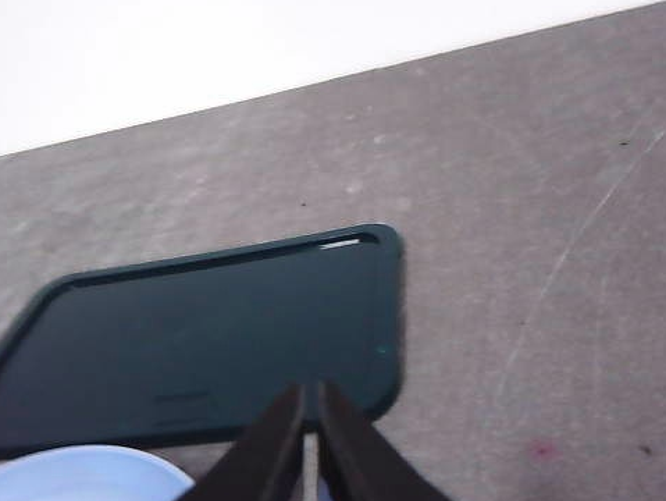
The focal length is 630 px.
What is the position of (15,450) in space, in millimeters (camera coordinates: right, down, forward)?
(-167, 105, 326)

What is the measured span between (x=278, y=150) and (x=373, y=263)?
0.24m

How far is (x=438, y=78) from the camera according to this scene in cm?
63.6

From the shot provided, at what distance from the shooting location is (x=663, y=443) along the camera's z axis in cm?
24.6

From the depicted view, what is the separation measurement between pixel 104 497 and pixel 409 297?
0.18 meters

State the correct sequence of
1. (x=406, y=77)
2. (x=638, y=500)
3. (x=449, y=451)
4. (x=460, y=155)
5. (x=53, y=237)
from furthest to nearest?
(x=406, y=77), (x=53, y=237), (x=460, y=155), (x=449, y=451), (x=638, y=500)

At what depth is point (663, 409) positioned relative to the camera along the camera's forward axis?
0.846 feet

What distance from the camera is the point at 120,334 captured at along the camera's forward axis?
15.22 inches

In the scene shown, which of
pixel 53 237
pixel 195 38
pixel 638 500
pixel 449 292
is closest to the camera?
pixel 638 500

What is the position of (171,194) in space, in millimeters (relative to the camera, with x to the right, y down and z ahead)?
(-146, -51, 564)

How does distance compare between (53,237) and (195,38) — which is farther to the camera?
(195,38)

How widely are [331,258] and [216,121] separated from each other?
36.8 cm

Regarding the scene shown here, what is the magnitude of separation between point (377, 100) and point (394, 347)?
1.228 feet

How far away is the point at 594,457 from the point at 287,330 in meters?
0.17

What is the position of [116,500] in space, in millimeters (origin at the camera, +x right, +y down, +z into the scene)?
(-99, 114, 284)

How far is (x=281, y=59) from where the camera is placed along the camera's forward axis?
0.71 metres

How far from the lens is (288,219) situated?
46.6 centimetres

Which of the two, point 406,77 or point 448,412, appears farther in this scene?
point 406,77

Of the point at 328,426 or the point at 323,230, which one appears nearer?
the point at 328,426

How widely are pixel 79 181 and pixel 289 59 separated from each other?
268 millimetres

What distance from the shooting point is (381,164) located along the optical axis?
505mm

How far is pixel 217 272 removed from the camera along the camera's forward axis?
1.367ft

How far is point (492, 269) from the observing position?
0.36 metres
